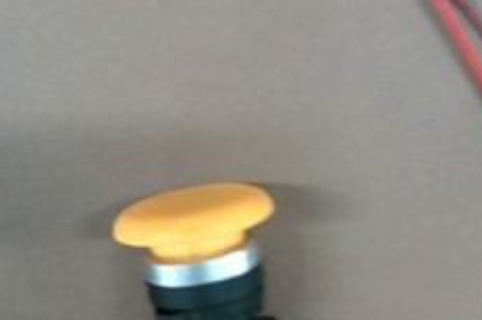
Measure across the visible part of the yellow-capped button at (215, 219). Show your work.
True size ≈ 3.8 cm
Endpoints: (118, 239), (273, 208)
Size in the image = √((273 − 118)² + (239 − 208)²) = 158 px
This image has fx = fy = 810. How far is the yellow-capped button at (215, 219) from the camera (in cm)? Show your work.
Depth = focal length × true size ÷ size in the image = 810 × 3.8 ÷ 158 = 19.5 cm
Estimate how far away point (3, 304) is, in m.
0.224
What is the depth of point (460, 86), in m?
0.210
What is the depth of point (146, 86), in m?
0.212
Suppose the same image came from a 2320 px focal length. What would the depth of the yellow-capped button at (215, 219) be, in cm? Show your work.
Depth = focal length × true size ÷ size in the image = 2320 × 3.8 ÷ 158 = 55.8 cm
